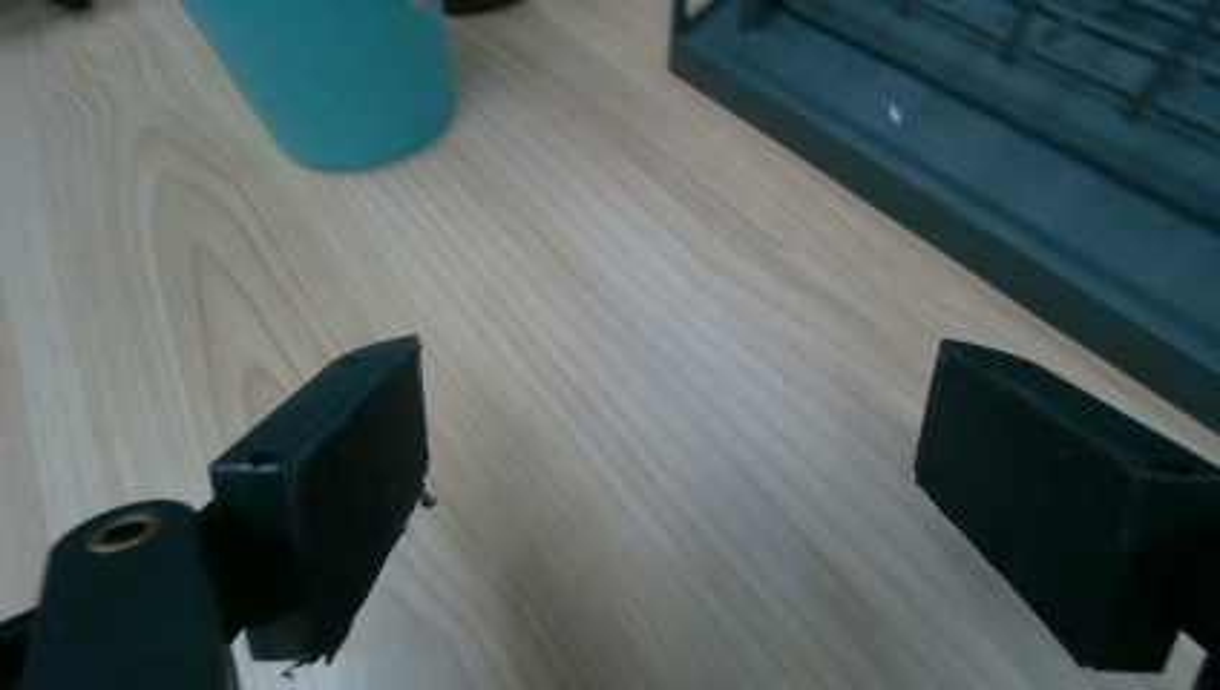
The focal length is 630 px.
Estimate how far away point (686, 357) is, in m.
0.15
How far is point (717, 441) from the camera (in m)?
0.14
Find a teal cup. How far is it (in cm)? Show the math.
Pixel: (338, 64)
Edges: (237, 84), (453, 84)
Apparent span = 453 - 237 = 216 px
Physical span ≈ 6.0 cm
Distance from the camera = focal length × physical span / apparent span = 630 × 6.0 / 216 = 17.5 cm
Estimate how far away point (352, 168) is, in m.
0.19
